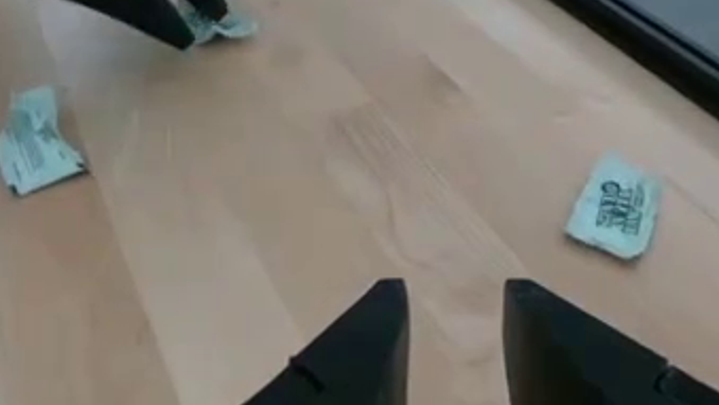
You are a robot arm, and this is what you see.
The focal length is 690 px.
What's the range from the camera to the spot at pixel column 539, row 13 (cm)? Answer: It's 43.1 cm away.
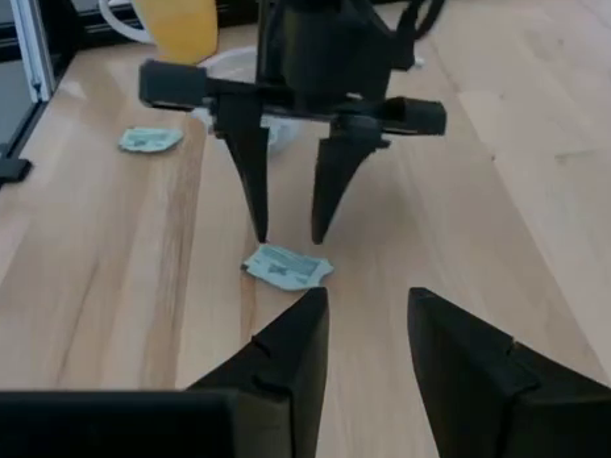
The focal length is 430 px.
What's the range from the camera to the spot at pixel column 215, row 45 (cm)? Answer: It's 49.0 cm away.
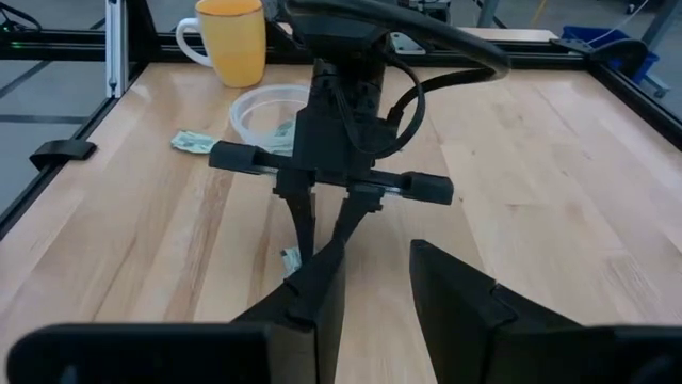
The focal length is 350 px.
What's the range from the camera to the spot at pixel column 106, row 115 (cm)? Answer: It's 43.9 cm away.
